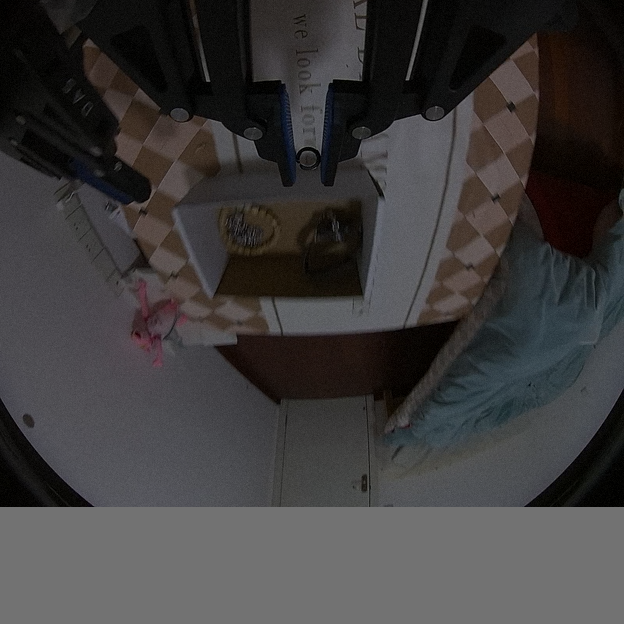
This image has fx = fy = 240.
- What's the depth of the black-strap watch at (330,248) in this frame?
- The depth is 296 millimetres.
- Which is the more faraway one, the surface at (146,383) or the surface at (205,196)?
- My answer is the surface at (146,383).
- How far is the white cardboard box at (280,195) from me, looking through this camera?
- Roughly 186 millimetres from the viewpoint.
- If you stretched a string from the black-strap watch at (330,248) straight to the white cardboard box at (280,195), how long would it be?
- About 128 millimetres, straight-line.
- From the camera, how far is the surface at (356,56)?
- About 166 millimetres.
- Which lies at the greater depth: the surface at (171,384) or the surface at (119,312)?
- The surface at (171,384) is further away.
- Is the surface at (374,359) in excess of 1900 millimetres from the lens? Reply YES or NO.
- NO
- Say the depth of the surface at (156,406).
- I'd estimate 655 millimetres.
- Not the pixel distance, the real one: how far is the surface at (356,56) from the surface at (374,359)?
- ~1673 millimetres
